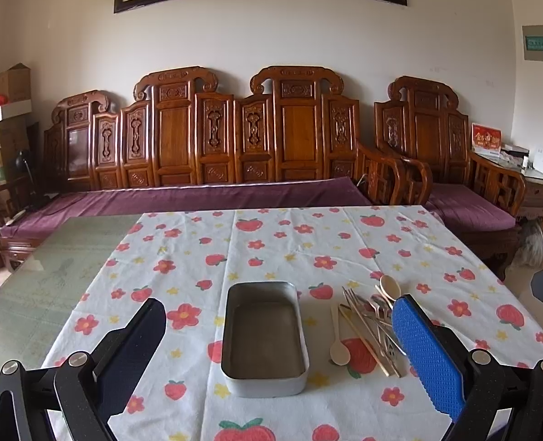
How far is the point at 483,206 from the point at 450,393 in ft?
4.963

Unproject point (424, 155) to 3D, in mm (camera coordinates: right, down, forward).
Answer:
(935, -400, 1500)

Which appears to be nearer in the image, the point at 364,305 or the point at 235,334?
the point at 235,334

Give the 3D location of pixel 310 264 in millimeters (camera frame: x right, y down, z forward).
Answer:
(91, 103, 651)

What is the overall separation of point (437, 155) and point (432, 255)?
1.148m

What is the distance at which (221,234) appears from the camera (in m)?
0.785

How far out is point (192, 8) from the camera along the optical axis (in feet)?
4.064

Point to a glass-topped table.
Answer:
(42, 275)

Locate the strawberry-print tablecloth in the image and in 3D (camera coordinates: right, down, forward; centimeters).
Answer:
(279, 239), at (2.1, 5.0, 75.6)

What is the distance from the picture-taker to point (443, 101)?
1418 millimetres

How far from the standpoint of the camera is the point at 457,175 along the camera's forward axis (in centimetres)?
150.9

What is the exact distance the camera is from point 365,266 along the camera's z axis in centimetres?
63.0

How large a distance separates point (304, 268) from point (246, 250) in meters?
0.160

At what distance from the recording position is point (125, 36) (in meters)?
1.275

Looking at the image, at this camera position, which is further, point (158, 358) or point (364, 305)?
point (364, 305)

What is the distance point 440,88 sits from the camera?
1.391 meters

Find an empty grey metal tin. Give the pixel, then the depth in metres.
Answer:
(264, 336), 0.454 metres

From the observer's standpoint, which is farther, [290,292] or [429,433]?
[290,292]

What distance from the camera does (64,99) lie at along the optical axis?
1.377 m
